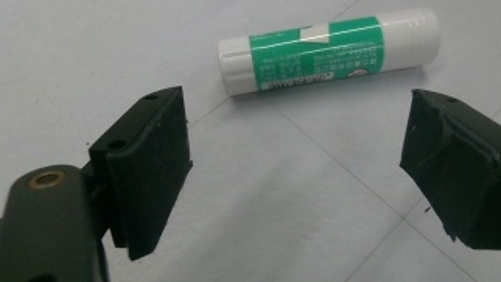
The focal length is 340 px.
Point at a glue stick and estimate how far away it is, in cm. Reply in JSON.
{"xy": [385, 42], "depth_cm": 14.6}
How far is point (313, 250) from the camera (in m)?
0.13
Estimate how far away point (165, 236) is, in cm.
13.3
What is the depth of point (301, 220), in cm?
13.3
